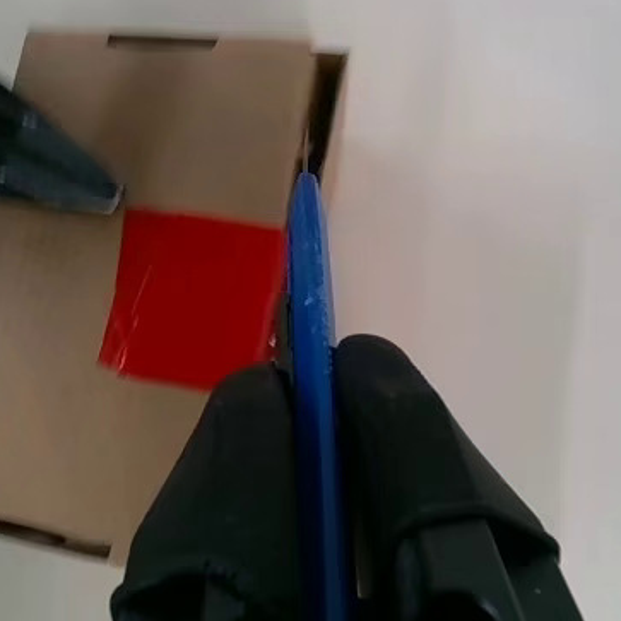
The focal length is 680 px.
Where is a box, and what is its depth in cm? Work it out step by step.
Position in the image: (62, 426)
Edge pixels: (69, 549), (197, 38)
Size in pixels = sqrt((197 - 69)^2 + (549 - 38)^2) = 527 px
Physical size: about 13.9 cm
Distance = focal length * physical size / size in pixels = 680 * 13.9 / 527 = 17.9 cm
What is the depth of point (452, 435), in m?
0.069
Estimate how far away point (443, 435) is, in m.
0.068
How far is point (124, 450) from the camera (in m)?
0.173
